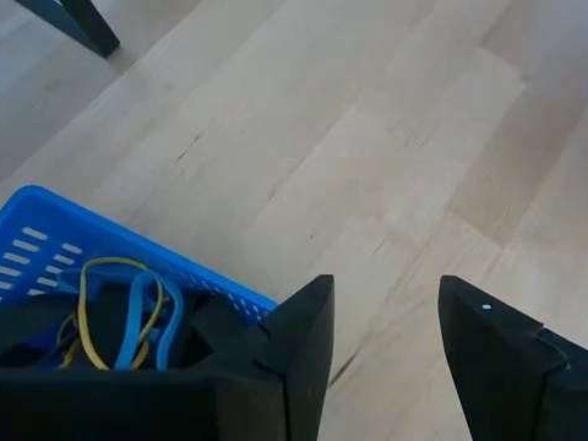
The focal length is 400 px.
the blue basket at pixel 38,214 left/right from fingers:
16.5 cm left
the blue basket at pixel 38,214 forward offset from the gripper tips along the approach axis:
8.8 cm
